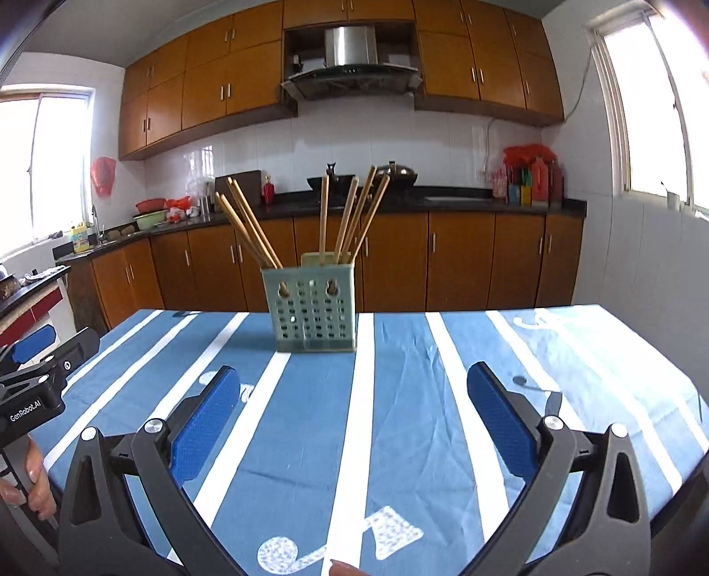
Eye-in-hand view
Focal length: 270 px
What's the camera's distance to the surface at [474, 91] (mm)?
1336 millimetres.

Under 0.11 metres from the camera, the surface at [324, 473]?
No.

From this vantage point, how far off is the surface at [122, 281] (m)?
1.320 metres.

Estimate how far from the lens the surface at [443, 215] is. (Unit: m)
1.460 metres.

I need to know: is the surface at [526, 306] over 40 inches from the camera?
Yes.

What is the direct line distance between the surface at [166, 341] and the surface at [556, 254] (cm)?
204.6 centimetres.

